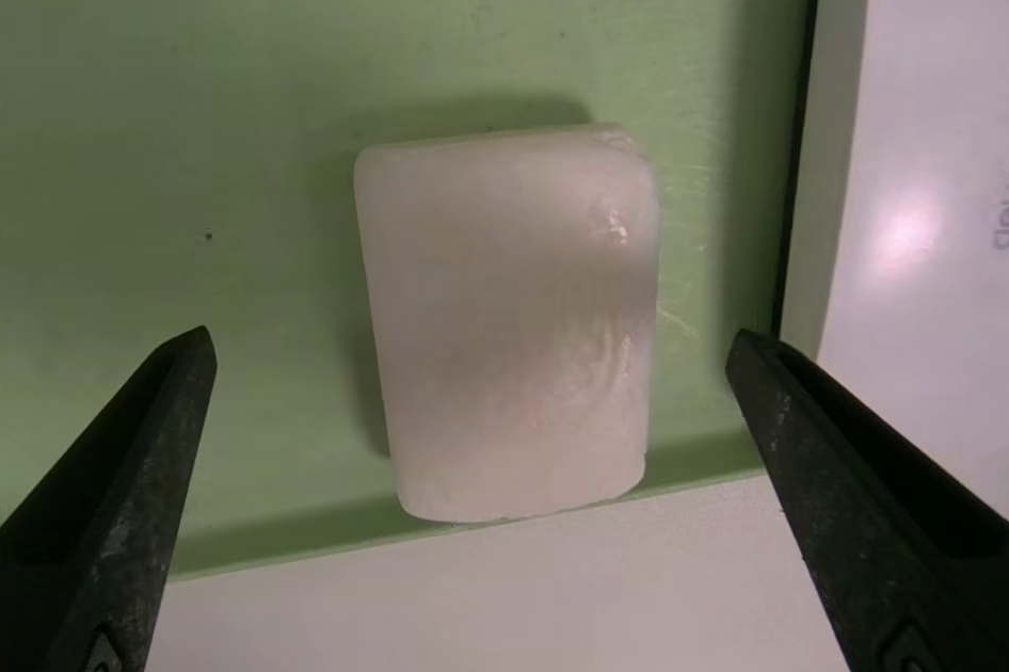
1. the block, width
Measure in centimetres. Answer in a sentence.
It's about 5.9 cm across.
